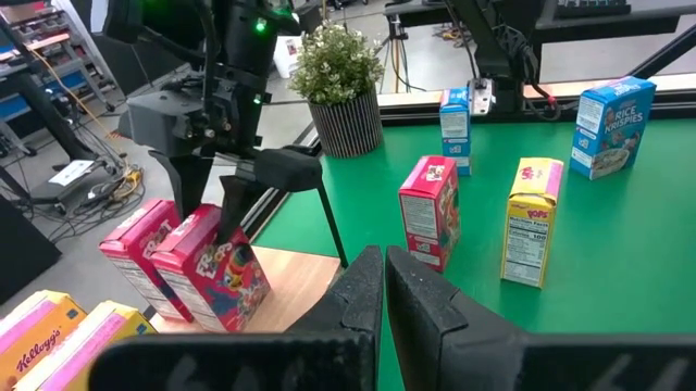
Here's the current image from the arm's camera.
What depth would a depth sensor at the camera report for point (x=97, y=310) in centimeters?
25.4 cm.
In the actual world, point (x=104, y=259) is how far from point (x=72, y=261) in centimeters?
24.2 cm.
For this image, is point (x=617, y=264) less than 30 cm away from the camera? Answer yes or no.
No.
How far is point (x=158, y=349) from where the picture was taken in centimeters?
3.5 cm.
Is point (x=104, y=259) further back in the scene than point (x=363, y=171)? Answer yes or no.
Yes.
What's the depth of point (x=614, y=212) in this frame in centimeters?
44.1 cm.
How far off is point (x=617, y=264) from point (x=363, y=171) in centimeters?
39.6 cm.
